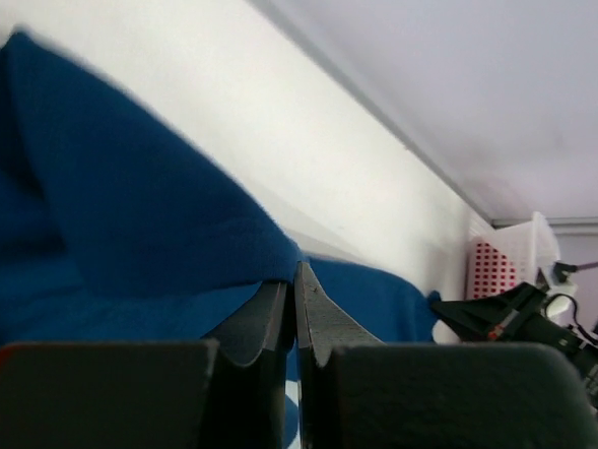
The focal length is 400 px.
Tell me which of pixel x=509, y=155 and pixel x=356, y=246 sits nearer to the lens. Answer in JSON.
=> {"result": "pixel x=356, y=246"}
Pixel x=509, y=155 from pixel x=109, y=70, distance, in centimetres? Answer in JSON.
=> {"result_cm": 52.5}
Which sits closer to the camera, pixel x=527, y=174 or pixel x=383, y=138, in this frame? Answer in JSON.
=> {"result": "pixel x=383, y=138"}
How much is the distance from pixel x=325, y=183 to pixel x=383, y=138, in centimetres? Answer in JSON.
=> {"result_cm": 12.8}
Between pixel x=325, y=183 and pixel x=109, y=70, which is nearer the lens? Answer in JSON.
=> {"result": "pixel x=109, y=70"}
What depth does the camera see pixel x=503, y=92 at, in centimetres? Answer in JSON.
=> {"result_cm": 42.7}
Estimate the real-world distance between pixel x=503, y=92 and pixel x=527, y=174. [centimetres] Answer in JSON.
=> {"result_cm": 23.3}
